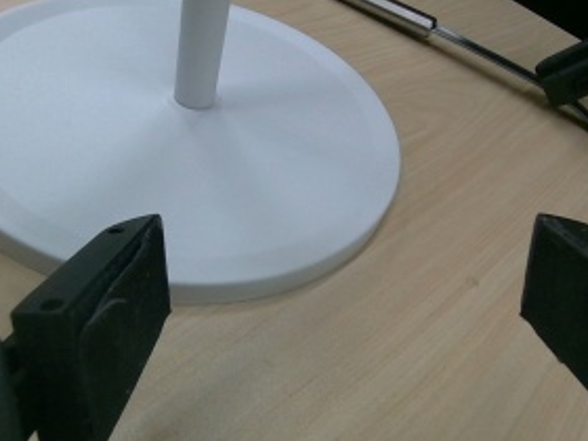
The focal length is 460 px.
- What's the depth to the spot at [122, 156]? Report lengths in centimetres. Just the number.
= 18.1
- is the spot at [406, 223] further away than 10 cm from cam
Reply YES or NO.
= YES.
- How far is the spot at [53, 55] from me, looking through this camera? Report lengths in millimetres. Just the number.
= 210
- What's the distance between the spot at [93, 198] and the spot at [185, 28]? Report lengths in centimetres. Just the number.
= 7.8
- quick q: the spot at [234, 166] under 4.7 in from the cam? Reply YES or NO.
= NO.
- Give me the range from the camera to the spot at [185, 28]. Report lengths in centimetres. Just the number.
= 18.4
